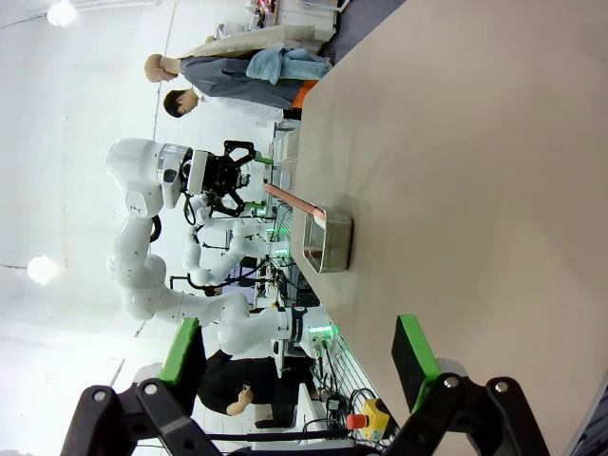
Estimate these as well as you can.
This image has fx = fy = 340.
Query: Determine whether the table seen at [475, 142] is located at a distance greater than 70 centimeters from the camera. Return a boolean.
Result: false
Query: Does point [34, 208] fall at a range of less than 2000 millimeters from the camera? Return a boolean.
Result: false
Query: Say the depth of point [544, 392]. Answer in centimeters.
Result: 19.6 centimeters
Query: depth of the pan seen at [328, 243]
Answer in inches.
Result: 24.2 inches
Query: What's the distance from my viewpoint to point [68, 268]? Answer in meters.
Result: 4.285 meters
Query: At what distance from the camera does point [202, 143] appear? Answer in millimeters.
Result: 4623 millimeters
